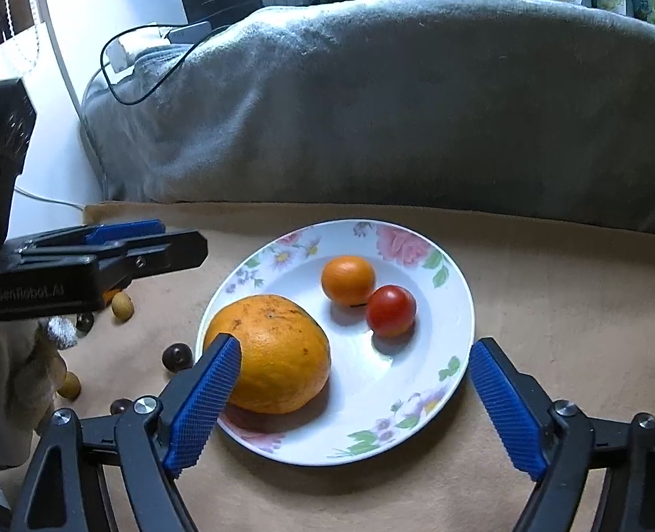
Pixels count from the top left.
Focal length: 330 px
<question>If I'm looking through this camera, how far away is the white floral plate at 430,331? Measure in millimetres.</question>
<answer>187 mm.</answer>
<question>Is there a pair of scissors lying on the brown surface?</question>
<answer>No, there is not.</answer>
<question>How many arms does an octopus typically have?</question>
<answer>Eight arms</answer>
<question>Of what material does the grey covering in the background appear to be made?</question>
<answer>It appears to be made of a soft, plush fabric.</answer>
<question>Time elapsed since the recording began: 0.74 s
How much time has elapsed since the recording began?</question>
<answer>0.74 seconds</answer>
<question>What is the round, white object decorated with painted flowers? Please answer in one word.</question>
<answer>Plate</answer>
